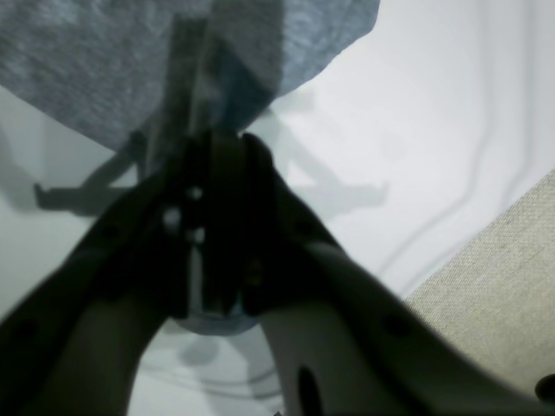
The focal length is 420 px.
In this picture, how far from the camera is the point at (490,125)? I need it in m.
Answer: 0.26 m
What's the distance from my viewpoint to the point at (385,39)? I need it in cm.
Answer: 23 cm
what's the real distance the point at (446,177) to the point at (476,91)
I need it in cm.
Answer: 5 cm
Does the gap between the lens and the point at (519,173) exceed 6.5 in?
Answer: yes
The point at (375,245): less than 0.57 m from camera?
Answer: yes
